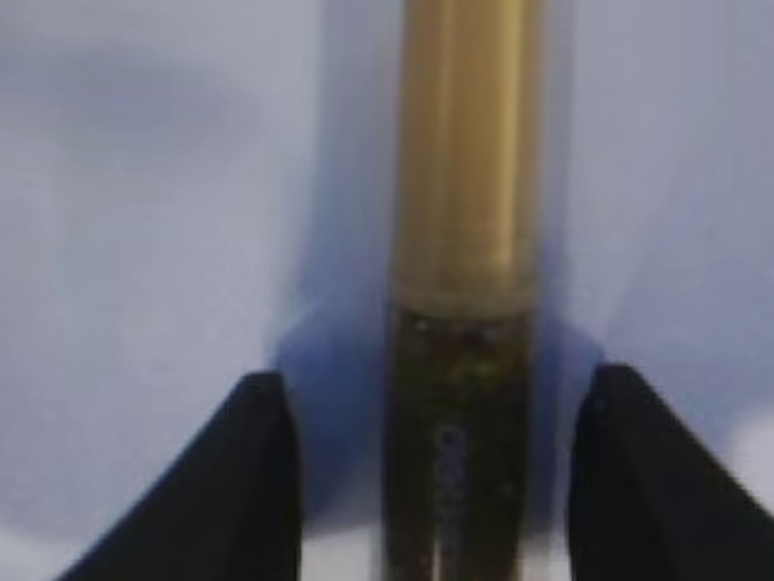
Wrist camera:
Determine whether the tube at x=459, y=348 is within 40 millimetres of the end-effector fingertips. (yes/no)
Yes.
